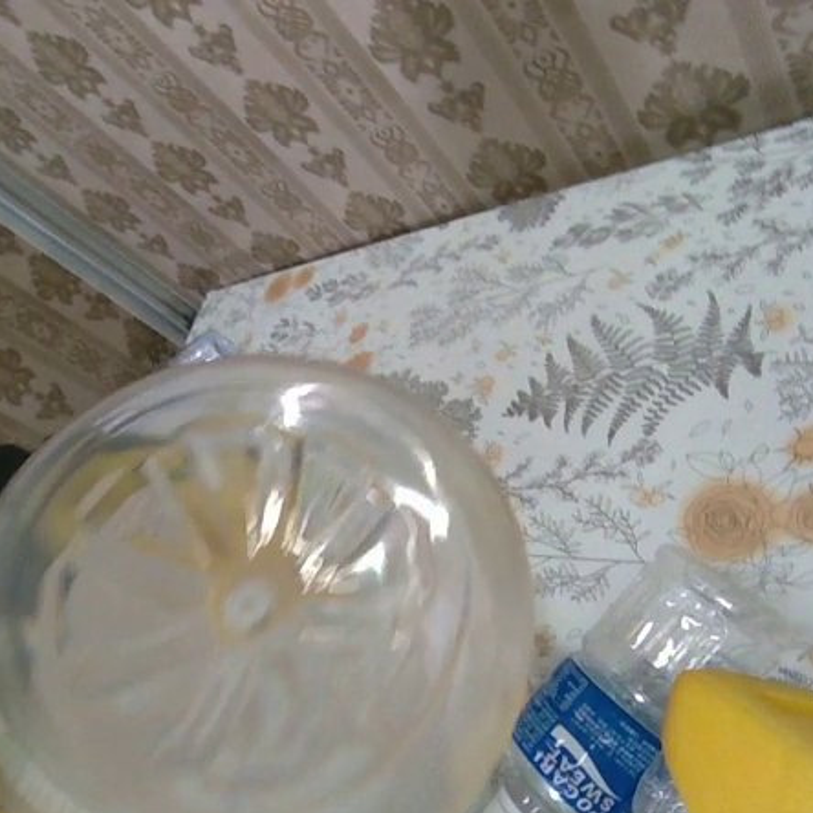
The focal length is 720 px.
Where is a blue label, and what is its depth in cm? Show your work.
Location: (590, 749)
Endpoints: (553, 788), (623, 710)
Size in pixels = √((623 - 553)² + (788 - 710)²) = 105 px
Actual size ≈ 4.5 cm
Depth = focal length · actual size / size in pixels = 720 · 4.5 / 105 = 30.9 cm
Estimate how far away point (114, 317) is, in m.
0.901
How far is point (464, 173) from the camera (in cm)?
59.8
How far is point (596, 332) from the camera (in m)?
0.474
